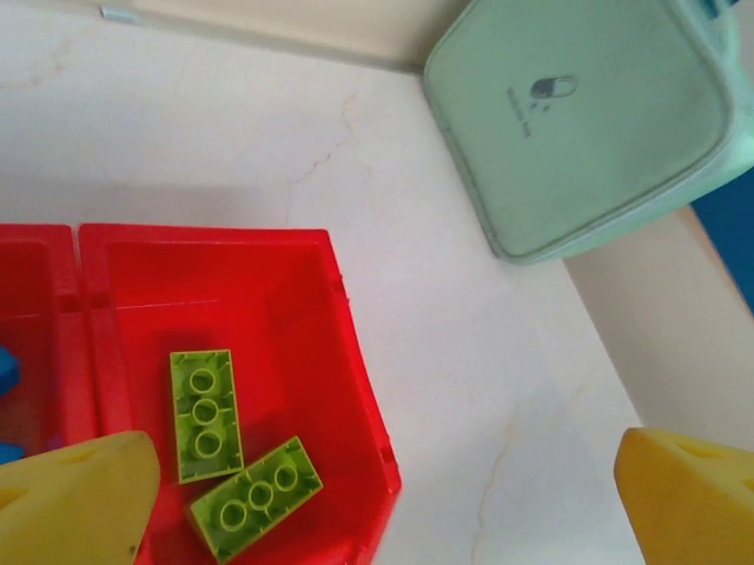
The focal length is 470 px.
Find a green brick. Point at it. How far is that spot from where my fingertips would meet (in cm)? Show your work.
Where the fingertips would meet: pixel (385, 454), depth ≈ 9.4 cm
Green brick: pixel (207, 436), depth ≈ 23.6 cm
Forward = object depth - fingertip depth = 23.6 - 9.4 = 14.2 cm
Right of the fingertips ≈ -8.8 cm
Down from the fingertips ≈ 4.4 cm
Total distance = √(forward² + right² + down²) = √(14.2² + (-8.8)² + 4.4²) = 17.3 cm
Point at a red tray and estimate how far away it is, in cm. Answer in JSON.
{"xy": [260, 294], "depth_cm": 28.9}
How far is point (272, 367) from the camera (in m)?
0.28
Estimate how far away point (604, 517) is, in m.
0.41
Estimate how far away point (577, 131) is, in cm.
39.1
